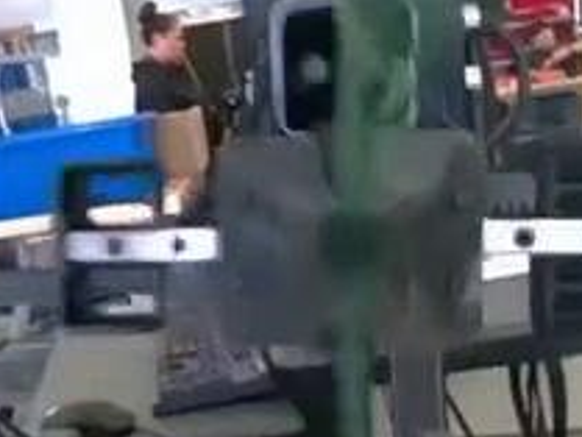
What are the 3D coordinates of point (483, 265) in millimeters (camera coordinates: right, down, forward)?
(48, 13, 238)

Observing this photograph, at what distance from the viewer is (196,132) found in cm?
282.4

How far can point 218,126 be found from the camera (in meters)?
3.12

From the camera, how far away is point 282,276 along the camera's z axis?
24.7 cm

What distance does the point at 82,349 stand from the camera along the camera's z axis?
1.40 m

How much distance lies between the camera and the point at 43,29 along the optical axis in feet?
15.88

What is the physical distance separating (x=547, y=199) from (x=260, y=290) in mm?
83

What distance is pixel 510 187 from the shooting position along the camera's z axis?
10.20 inches

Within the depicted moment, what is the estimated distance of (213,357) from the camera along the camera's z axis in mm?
1216

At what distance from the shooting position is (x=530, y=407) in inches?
61.92

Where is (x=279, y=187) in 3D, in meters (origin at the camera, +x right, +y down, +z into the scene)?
(-0.004, -0.008, 0.250)

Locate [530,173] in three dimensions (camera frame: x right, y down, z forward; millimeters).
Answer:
(64, -11, 262)

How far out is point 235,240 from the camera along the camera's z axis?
25.9 centimetres
